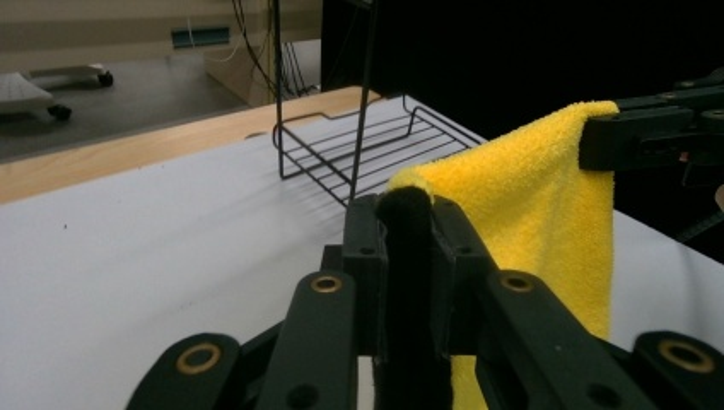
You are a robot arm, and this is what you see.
Operator: In this picture, how far from the camera is the yellow cloth at (530, 197) in inches? Format: JSON
Robot: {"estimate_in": 5.3}
Operator: Depth estimate for pixel (186, 301), please. Measure in inches. Format: JSON
Robot: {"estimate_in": 10.3}
Operator: Which is nearer to the camera, would you say: pixel (333, 197) or pixel (130, 214)? Format: JSON
Robot: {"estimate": "pixel (130, 214)"}
Operator: Estimate depth: pixel (103, 46). Measure in inches. Format: JSON
Robot: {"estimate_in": 45.4}
Operator: Range to pixel (239, 258) in inches? Format: JSON
Robot: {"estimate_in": 11.8}
Operator: how far is it the yellow cloth at (530, 197) to pixel (333, 197)
Measure in inches. Format: JSON
Robot: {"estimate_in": 10.3}
Operator: Going by depth from the camera, is pixel (163, 195) the nearer one relative to pixel (115, 310)? Format: JSON
Robot: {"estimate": false}
